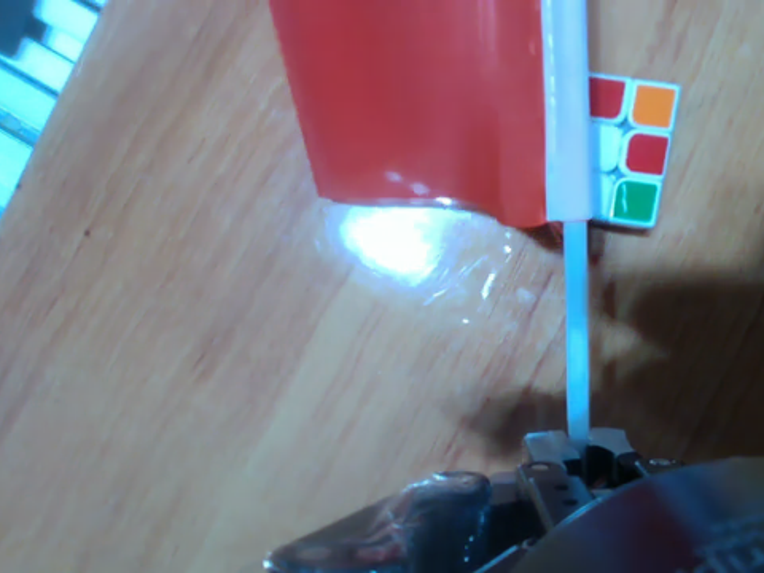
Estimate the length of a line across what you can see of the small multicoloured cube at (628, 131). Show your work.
True span ≈ 5.5 cm
Edge pixels: (614, 223), (636, 80)
Span in the image = √((636 - 614)² + (223 - 80)²) = 145 px
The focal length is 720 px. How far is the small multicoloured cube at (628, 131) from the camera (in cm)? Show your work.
Distance = focal length × true span / span in the image = 720 × 5.5 / 145 = 27.3 cm
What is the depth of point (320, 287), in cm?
34.7
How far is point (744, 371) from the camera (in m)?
0.336
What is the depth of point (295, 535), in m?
0.355
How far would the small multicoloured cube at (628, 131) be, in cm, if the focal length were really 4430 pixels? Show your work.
Distance = focal length × true span / span in the image = 4430 × 5.5 / 145 = 168.0 cm
